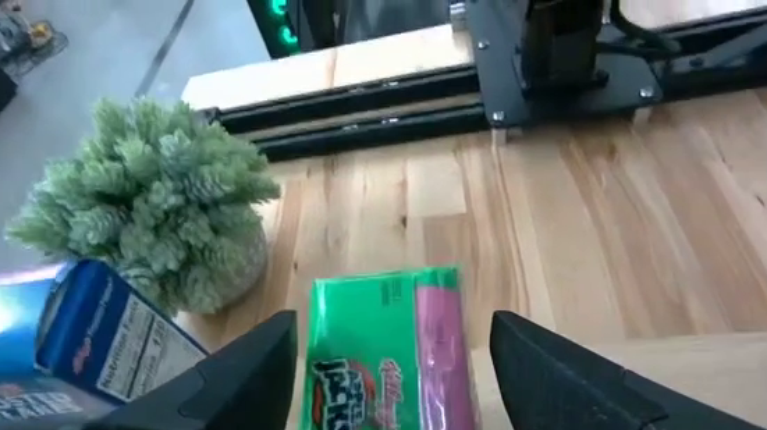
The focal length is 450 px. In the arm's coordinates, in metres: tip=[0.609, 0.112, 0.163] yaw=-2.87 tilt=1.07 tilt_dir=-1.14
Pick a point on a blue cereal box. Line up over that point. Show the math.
Blue cereal box: at (50, 354)
Going straight down, the gripper lands at: (401, 332)
Error right in the picture ≈ -0.105 m
Error up in the picture ≈ 0.006 m, ignoring height (the point only appears below the landing spot because of the viewpoint)
Picture right, in the arm's axes = (cos(yaw), sin(yaw)) = (cos(-2.87), sin(-2.87)) = (-0.963, -0.268)
Picture up, in the arm's axes = (-sin(yaw), cos(yaw)) = (0.268, -0.963)
Move = error right × picture right + error up × picture up = -0.105 × (-0.963, -0.268) + 0.006 × (0.268, -0.963) = (0.103, 0.022) m
New position = tip + move = (0.609, 0.112) + (0.103, 0.022) = (0.712, 0.134) m
Distance to move = √(0.103² + 0.022²) = 0.105 m
Lined up to begin with (within 0.02 m)? 0.105 ≥ 0.02, so no
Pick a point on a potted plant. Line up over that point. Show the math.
Potted plant: at (149, 195)
Going straight down, the gripper lands at: (401, 332)
Error right in the picture ≈ -0.143 m
Error up in the picture ≈ 0.129 m
Picture right, in the arm's axes = (cos(yaw), sin(yaw)) = (cos(-2.87), sin(-2.87)) = (-0.963, -0.268)
Picture up, in the arm's axes = (-sin(yaw), cos(yaw)) = (0.268, -0.963)
Move = error right × picture right + error up × picture up = -0.143 × (-0.963, -0.268) + 0.129 × (0.268, -0.963) = (0.172, -0.086) m
New position = tip + move = (0.609, 0.112) + (0.172, -0.086) = (0.781, 0.026) m
Distance to move = √(0.172² + (-0.086)²) = 0.192 m
Lined up to begin with (within 0.02 m)? 0.192 ≥ 0.02, so no
